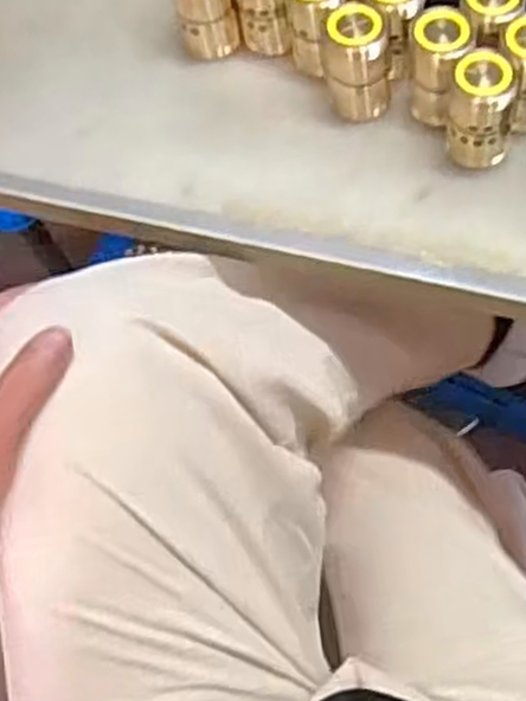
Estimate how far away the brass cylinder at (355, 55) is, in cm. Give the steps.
Endpoints: (351, 1), (361, 124)
True span ≈ 7.4 cm
Apparent span = √((361 - 351)² + (124 - 1)²) = 123 px
Focal length ≈ 880 px
Depth = focal length · true span / apparent span = 880 · 7.4 / 123 = 52.9 cm
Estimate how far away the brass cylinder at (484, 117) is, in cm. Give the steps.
Endpoints: (489, 48), (473, 171)
True span ≈ 7.3 cm
Apparent span = √((489 - 473)² + (171 - 48)²) = 124 px
Depth = focal length · true span / apparent span = 880 · 7.3 / 124 = 51.8 cm
